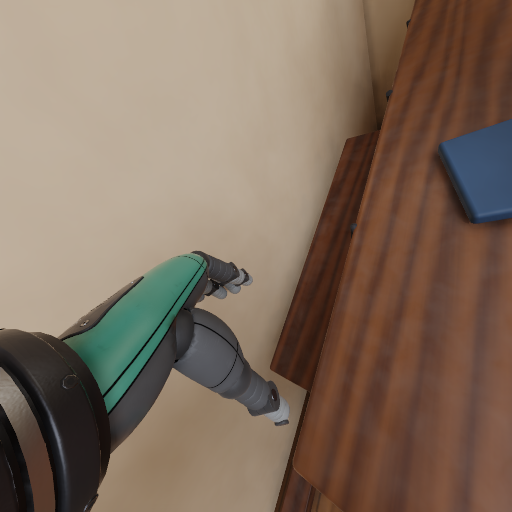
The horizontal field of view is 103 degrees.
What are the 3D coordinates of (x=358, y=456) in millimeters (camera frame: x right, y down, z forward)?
(155, 304, 307)

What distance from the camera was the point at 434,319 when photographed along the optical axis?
33.6cm

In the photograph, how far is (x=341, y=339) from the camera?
0.40 metres

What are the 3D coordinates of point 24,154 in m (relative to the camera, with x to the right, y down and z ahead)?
(-0.288, -0.126, 0.252)

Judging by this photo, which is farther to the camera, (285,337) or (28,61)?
(285,337)

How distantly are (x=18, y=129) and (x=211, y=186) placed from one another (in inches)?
11.41

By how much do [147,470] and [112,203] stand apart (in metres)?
0.53

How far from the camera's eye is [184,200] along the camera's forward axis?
16.56 inches

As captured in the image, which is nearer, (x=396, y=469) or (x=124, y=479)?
(x=396, y=469)

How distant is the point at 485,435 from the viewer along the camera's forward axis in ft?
0.84

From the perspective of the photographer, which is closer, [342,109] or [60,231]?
[60,231]

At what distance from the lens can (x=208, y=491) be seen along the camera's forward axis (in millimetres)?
556

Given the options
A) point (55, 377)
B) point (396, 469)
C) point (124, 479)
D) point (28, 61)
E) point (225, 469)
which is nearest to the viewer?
point (55, 377)

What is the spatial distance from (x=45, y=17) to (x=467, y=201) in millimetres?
693

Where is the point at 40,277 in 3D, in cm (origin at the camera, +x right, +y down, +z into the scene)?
(-29.1, 2.9, 27.3)

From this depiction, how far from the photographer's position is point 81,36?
0.28 m

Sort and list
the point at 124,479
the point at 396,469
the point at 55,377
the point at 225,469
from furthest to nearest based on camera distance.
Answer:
the point at 225,469 → the point at 124,479 → the point at 396,469 → the point at 55,377

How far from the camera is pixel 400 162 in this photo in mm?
517

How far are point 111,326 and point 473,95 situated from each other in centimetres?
83.9

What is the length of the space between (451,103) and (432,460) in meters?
0.76

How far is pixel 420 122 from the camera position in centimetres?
54.4

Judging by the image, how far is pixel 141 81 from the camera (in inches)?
13.43

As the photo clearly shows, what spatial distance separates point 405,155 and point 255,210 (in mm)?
411
